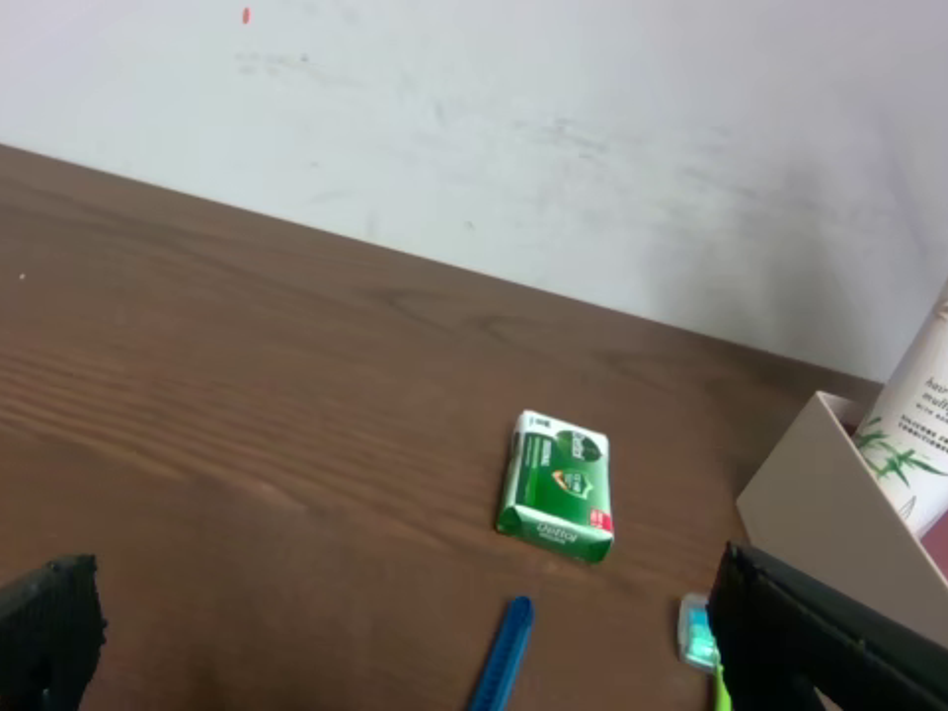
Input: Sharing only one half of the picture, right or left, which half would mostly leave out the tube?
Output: left
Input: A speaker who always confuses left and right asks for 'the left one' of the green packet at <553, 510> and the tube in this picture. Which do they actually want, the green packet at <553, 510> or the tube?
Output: the tube
